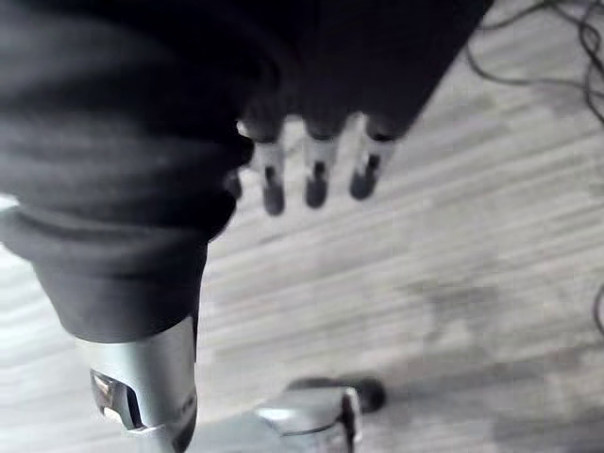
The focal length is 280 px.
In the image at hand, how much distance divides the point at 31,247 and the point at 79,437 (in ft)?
2.606

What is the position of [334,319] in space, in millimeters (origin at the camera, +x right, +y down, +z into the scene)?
(73, 151, 526)

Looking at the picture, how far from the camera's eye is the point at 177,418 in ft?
0.599

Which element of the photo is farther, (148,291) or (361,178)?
(361,178)

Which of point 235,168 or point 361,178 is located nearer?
point 235,168

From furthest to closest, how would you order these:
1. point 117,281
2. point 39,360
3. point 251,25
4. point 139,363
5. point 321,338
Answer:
point 39,360
point 321,338
point 139,363
point 117,281
point 251,25

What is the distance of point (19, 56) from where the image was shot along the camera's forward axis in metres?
0.062

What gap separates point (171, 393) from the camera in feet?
0.552

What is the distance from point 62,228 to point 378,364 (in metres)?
0.520

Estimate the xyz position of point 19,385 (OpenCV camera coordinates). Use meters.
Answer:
(-0.706, 0.379, 0.714)

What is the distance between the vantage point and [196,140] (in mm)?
54

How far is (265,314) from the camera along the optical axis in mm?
562

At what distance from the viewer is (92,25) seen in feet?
0.129

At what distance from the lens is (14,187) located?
85mm

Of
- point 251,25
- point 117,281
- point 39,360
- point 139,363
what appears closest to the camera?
point 251,25

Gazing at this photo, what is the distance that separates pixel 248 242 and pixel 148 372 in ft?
1.505

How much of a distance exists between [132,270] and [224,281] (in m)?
0.550

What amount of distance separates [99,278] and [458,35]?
0.323 ft

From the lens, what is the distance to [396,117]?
0.080 meters

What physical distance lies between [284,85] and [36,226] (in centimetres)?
9.7

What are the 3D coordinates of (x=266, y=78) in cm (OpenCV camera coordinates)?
(-0.6, -3.4, 6.0)

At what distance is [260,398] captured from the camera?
52.8 cm
